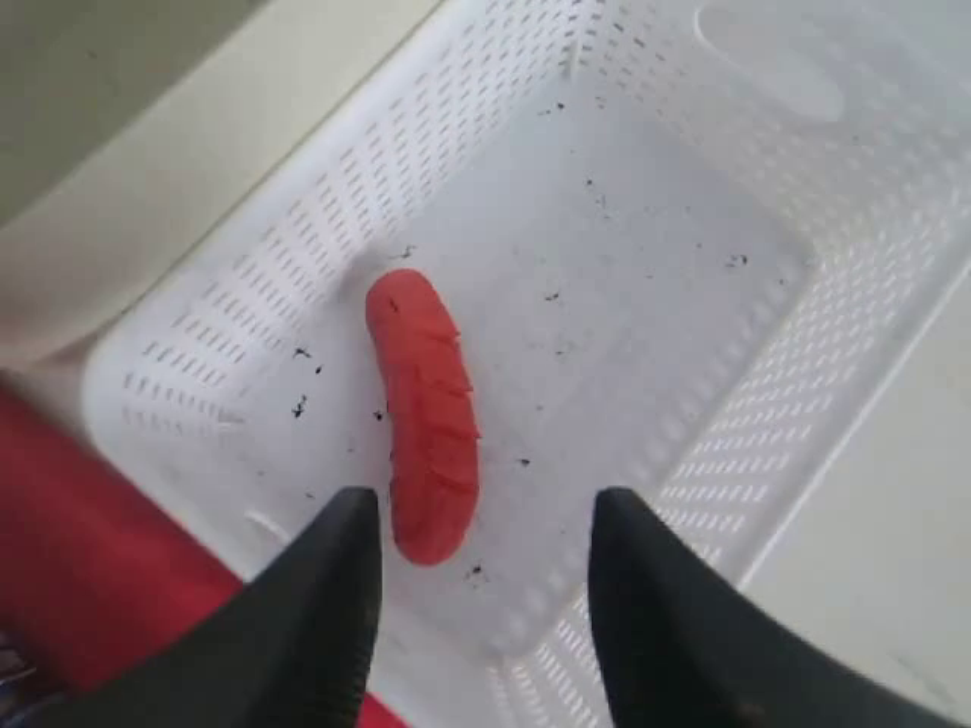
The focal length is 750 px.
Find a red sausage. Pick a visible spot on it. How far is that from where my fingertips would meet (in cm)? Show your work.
Where the fingertips would meet: pixel (492, 544), depth ≈ 12.0 cm
Red sausage: pixel (427, 411), depth ≈ 23.2 cm
Forward = object depth − fingertip depth = 23.2 − 12.0 = 11.2 cm
Right of the fingertips ≈ -1.9 cm
Down from the fingertips ≈ -1.0 cm
Total distance = √(forward² + right² + down²) = √(11.2² + (-1.9)² + (-1.0)²) = 11.4 cm
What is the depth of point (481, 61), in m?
0.227
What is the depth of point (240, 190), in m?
0.175
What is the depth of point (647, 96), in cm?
27.8
